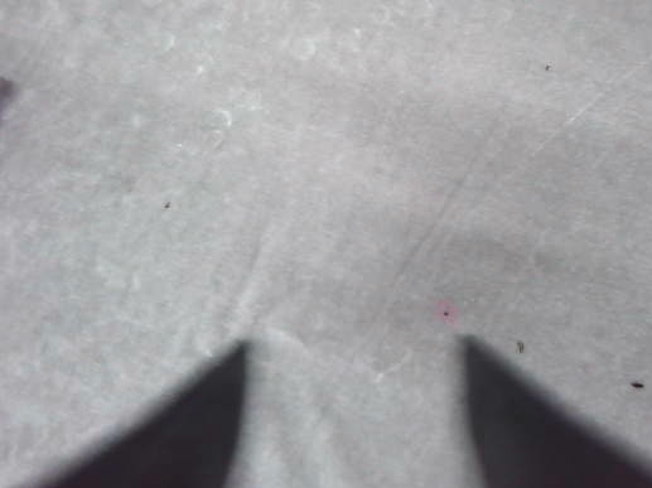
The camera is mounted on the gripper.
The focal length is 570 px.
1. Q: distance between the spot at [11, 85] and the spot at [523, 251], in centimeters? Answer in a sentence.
The spot at [11, 85] and the spot at [523, 251] are 30.9 cm apart.
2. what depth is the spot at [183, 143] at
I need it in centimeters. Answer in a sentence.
The spot at [183, 143] is at a depth of 32.1 cm.
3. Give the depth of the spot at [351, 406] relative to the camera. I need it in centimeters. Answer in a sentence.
From the viewpoint of this photo, the spot at [351, 406] is 27.2 cm away.
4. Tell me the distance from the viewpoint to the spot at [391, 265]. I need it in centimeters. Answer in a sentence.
Measured from the camera, the spot at [391, 265] is 28.7 cm away.
